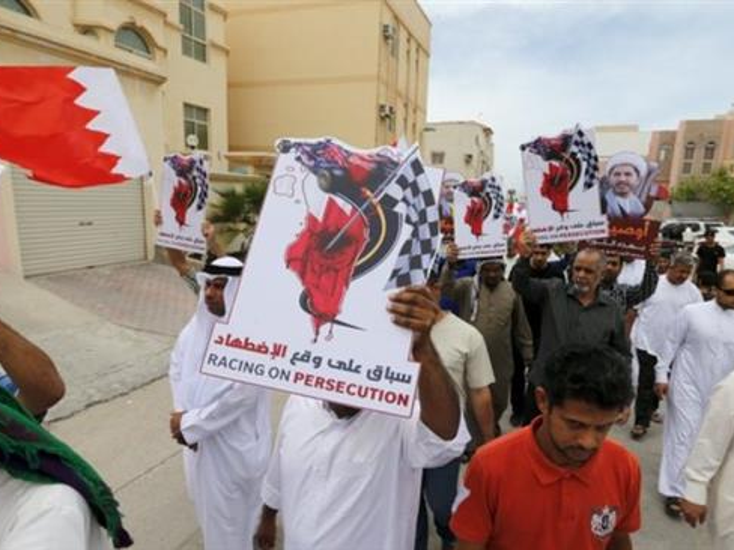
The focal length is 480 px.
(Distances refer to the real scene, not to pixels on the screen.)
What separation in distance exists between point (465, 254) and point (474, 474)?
9.35 ft

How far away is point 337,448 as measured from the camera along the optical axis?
5.97ft

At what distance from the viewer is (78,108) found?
2867mm

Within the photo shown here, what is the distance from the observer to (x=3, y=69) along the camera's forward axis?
109 inches

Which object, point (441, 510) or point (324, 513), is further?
point (441, 510)

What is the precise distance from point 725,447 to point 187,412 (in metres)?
2.68

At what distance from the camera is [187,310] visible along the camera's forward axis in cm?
877

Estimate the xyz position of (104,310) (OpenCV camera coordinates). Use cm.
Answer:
(-426, 58, 815)

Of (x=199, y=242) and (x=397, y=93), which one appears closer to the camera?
(x=199, y=242)

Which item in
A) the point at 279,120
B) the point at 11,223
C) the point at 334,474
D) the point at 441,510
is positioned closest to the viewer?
the point at 334,474

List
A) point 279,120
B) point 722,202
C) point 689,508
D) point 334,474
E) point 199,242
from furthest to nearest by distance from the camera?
point 722,202 > point 279,120 > point 199,242 > point 689,508 > point 334,474

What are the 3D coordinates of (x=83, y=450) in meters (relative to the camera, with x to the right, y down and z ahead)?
(-2.43, 1.51, 4.31)

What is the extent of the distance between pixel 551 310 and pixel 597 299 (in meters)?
0.32

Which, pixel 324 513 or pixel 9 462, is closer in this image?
pixel 9 462

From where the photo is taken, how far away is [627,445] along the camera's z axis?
14.2ft

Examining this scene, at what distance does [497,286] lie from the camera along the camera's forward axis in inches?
164

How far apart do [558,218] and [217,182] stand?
41.0ft

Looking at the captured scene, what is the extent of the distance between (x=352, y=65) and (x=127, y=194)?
14491 millimetres

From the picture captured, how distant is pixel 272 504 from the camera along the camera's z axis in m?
2.12

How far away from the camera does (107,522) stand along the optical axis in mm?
1230

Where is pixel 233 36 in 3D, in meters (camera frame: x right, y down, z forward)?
(-6.48, -11.70, 24.18)

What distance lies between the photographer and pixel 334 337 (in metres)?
1.42

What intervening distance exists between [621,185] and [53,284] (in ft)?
30.2
